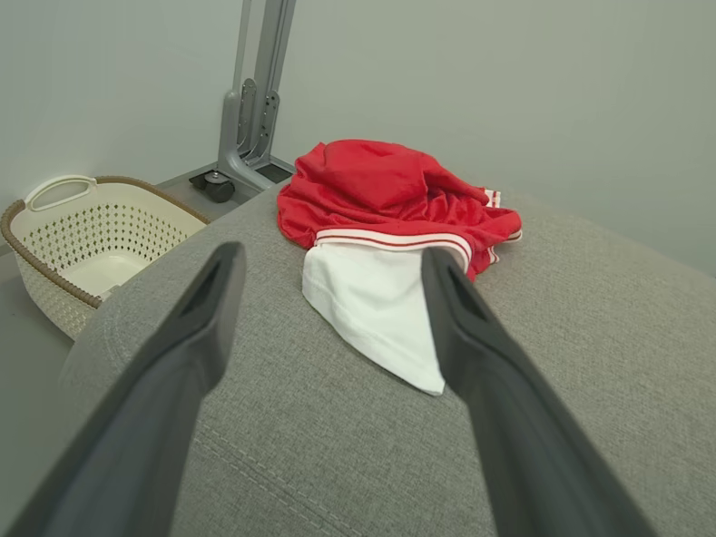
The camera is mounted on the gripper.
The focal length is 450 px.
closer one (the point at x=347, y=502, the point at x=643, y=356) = the point at x=347, y=502
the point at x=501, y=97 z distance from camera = 0.794 meters
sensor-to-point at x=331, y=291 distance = 0.287 meters
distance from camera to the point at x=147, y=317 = 0.278 meters
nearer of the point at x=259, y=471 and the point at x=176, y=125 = the point at x=259, y=471
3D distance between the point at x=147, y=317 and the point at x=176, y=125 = 0.619 meters
